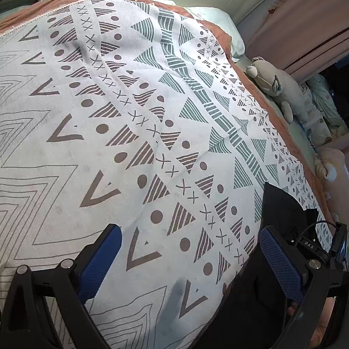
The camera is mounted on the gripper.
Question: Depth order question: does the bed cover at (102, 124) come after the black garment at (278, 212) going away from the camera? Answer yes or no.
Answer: No.

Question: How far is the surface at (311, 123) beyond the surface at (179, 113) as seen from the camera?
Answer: 77.0 centimetres.

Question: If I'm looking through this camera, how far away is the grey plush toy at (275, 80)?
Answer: 72.6 centimetres.

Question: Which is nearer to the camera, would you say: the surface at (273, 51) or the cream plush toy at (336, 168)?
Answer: The cream plush toy at (336, 168).

